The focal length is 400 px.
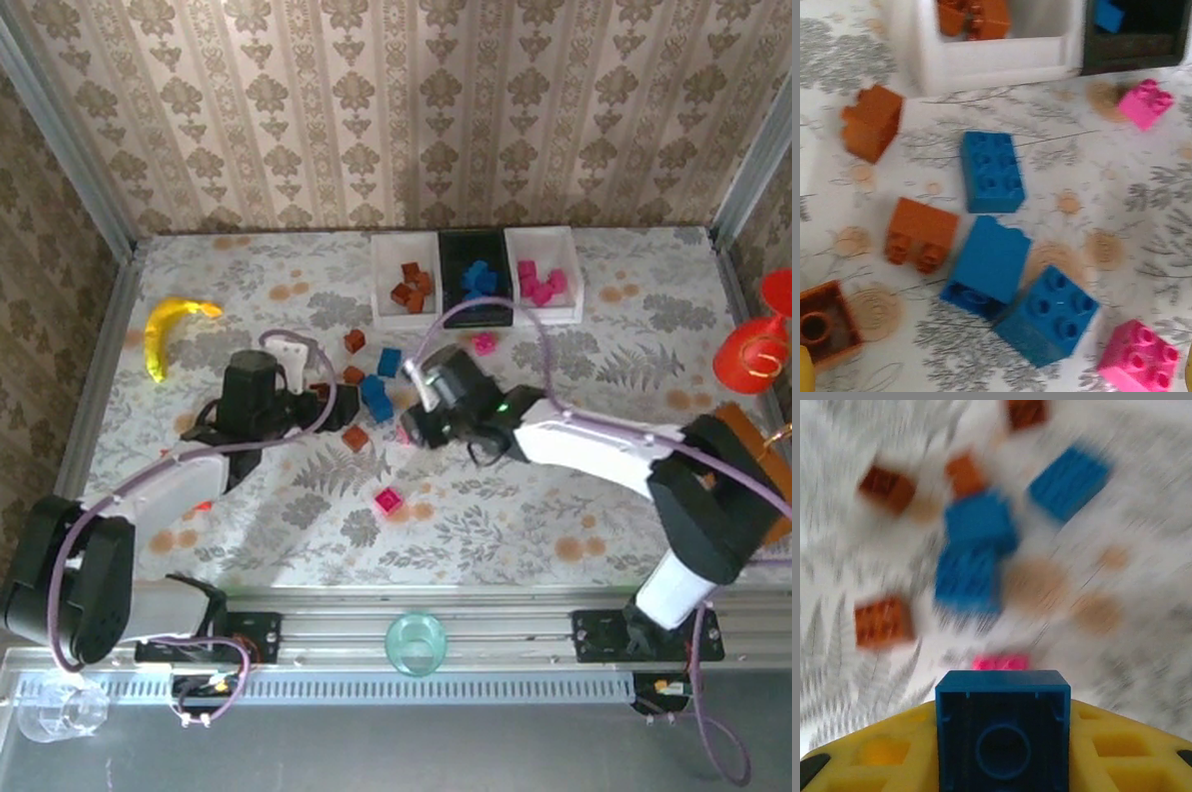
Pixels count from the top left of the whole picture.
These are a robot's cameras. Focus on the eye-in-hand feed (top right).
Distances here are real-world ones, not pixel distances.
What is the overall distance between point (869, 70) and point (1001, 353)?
20.2 cm

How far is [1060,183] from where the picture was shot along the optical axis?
276 mm

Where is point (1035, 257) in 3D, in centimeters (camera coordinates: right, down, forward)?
(2.4, 3.7, 23.9)

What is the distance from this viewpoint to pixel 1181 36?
0.343 metres

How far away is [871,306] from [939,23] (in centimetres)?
21.4

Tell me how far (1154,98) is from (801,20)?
10.72 inches

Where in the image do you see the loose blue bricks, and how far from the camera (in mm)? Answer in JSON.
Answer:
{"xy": [989, 170], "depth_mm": 237}

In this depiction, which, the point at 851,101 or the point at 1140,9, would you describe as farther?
the point at 1140,9

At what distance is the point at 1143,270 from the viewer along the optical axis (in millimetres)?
259

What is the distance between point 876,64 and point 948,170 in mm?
95

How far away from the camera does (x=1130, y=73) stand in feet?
1.221

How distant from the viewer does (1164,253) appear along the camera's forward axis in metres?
0.272

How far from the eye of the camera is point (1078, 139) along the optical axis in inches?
11.99

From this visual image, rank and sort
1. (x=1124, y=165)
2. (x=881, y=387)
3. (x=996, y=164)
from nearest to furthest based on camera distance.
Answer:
(x=881, y=387)
(x=996, y=164)
(x=1124, y=165)

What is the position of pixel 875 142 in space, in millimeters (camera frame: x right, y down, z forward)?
(-66, -29, 220)

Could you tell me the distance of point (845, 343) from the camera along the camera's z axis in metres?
0.167

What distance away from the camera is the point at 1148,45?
1.085 ft

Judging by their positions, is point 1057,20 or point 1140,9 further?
point 1140,9
